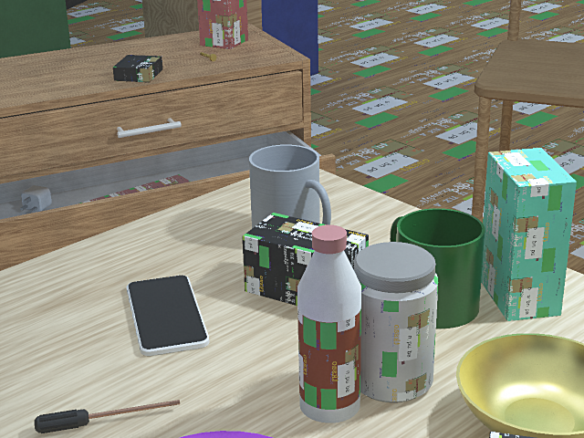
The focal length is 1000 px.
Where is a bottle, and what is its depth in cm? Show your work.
Position in the image: (329, 330)
Opposite edges: (329, 224), (329, 422)
Size in the image = 422 - 224 = 198 px
Real size ≈ 18.7 cm
Distance = focal length × real size / size in the image = 1000 × 18.7 / 198 = 94.4 cm
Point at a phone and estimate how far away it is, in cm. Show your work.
Position in the image: (166, 316)
Opposite edges: (134, 322), (198, 308)
Size in the image = √((198 - 134)² + (322 - 308)²) = 66 px
Real size ≈ 7.1 cm
Distance = focal length × real size / size in the image = 1000 × 7.1 / 66 = 107.6 cm
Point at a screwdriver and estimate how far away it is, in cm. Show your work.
Position in the image: (84, 417)
Opposite edges: (35, 425), (179, 401)
Size in the image = √((179 - 35)² + (425 - 401)²) = 146 px
Real size ≈ 13.1 cm
Distance = focal length × real size / size in the image = 1000 × 13.1 / 146 = 89.7 cm
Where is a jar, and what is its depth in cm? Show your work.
Position in the image: (397, 320)
Opposite edges: (394, 242), (402, 402)
Size in the image = √((402 - 394)² + (402 - 242)²) = 160 px
Real size ≈ 14.9 cm
Distance = focal length × real size / size in the image = 1000 × 14.9 / 160 = 93.1 cm
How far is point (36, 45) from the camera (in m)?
2.571
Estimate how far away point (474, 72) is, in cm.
383.8
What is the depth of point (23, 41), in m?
2.543
